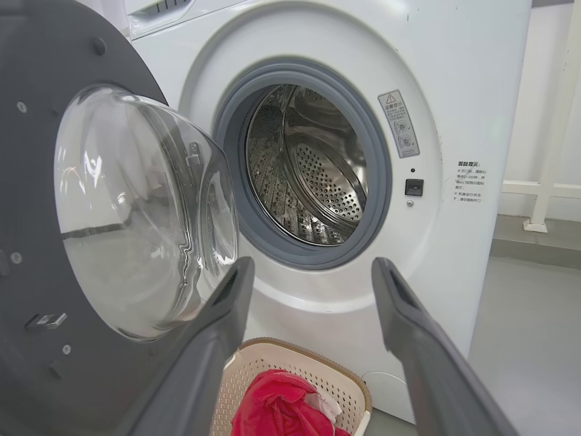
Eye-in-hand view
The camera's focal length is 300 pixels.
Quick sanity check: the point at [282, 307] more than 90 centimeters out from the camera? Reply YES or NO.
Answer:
NO
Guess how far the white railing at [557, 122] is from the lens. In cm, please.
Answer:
84.4
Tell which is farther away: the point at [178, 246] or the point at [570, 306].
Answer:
point at [570, 306]
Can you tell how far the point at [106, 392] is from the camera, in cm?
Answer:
23.5
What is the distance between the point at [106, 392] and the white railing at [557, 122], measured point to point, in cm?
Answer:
121.0
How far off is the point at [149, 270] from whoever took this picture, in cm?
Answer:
29.6
